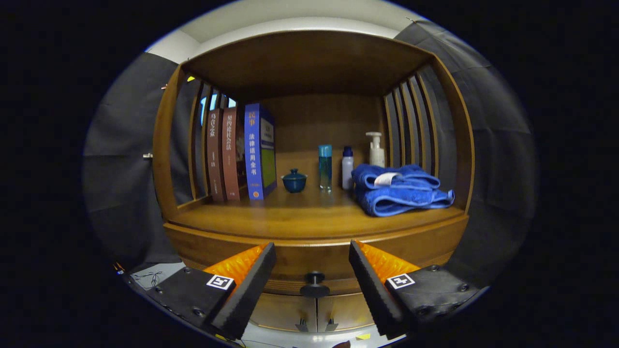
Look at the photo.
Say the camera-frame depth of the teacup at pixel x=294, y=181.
40.3 cm.

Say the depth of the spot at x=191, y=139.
25.8 cm.

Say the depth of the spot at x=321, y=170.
43.3 cm.

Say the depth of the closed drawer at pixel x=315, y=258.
16.9 cm.

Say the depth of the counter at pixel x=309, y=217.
24.9 cm.

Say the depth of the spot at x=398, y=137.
40.7 cm.

